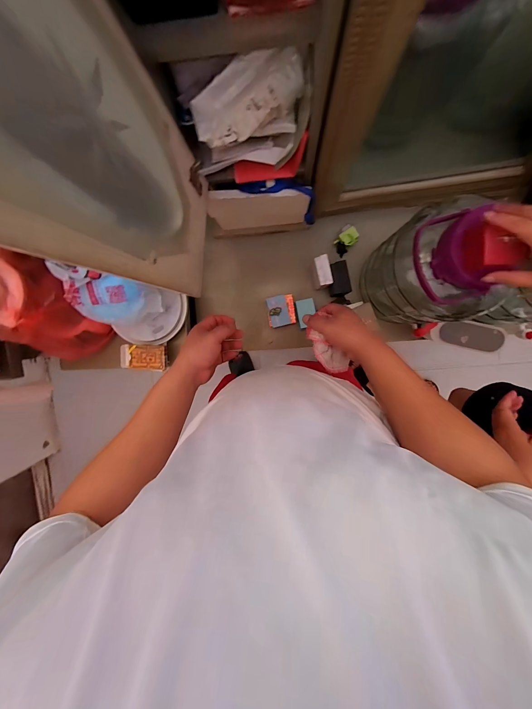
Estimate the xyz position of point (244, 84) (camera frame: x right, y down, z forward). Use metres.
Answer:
(-0.028, -0.362, 0.366)

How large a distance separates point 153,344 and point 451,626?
25.47 inches

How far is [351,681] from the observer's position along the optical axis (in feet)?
0.38

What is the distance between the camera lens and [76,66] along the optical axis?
0.661 ft

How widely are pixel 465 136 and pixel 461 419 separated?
0.69 metres

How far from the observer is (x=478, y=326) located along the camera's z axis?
65.7 centimetres

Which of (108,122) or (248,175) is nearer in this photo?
(108,122)

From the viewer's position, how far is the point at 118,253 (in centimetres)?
26.6

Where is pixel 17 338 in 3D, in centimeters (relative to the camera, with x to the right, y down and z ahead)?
(-45.6, -2.9, 50.0)

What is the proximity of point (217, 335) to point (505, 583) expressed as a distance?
39.4 centimetres

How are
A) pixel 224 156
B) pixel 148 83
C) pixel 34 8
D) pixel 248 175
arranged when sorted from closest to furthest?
pixel 34 8, pixel 148 83, pixel 224 156, pixel 248 175

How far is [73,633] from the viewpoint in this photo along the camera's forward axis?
144 millimetres

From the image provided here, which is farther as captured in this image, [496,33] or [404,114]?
[404,114]

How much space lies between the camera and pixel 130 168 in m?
0.27

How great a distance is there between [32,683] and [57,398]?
4.897ft

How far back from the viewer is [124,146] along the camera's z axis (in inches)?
10.29

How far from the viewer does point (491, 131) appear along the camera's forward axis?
1.990 feet

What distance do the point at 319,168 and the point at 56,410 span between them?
1.54 metres

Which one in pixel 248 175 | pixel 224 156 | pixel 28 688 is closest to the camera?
pixel 28 688

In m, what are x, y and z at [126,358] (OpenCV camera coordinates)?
(-0.338, 0.010, 0.661)

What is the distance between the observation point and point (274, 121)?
16.84 inches

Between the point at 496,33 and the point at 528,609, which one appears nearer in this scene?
the point at 528,609

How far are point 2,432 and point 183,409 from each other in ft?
3.74
